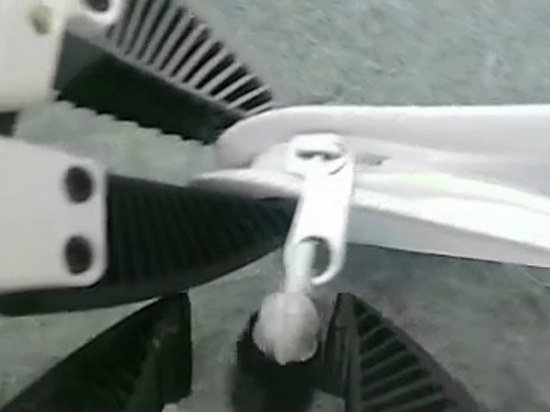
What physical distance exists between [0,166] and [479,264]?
244 millimetres

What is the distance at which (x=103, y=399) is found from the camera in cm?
9.8

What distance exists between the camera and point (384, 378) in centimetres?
10.4

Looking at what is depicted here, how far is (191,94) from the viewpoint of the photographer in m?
0.15

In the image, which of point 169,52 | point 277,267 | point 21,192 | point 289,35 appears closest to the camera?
point 21,192

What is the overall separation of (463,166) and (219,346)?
128mm

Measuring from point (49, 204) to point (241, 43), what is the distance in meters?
0.28

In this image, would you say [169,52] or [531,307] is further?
[531,307]

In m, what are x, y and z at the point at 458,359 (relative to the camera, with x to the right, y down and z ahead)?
(0.072, 0.060, 0.274)

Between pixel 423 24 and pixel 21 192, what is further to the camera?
pixel 423 24

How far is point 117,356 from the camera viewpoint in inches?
4.30

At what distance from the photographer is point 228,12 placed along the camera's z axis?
1.262ft

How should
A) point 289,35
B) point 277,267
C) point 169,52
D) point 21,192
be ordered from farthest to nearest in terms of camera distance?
point 289,35, point 277,267, point 169,52, point 21,192

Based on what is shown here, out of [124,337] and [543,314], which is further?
[543,314]

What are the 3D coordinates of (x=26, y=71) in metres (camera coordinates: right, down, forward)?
(-0.036, -0.019, 0.096)

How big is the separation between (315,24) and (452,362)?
20.7 centimetres

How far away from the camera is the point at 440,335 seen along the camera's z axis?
0.913 feet

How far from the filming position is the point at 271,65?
36.1cm

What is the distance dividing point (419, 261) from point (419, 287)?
0.01 metres

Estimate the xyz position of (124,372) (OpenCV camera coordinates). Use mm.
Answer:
(-23, 25, 105)

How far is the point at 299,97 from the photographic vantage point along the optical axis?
34.9 cm

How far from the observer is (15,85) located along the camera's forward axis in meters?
0.09

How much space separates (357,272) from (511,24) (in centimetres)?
21.9
